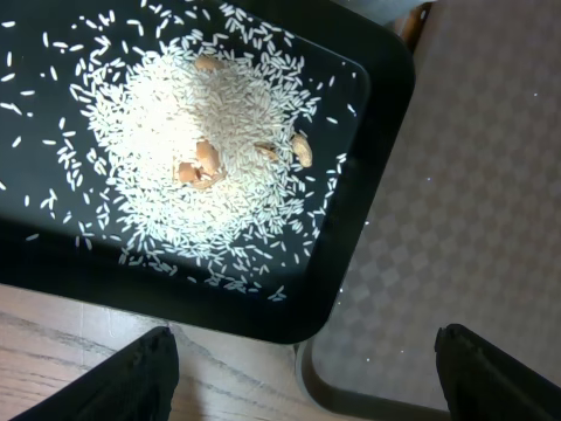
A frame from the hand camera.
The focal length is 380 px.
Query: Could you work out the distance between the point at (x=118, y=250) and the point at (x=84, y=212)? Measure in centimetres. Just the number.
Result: 3.0
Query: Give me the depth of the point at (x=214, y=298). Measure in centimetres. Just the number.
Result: 24.7
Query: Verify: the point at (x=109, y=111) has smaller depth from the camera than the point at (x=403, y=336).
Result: yes
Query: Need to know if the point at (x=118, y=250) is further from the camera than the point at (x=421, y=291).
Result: no
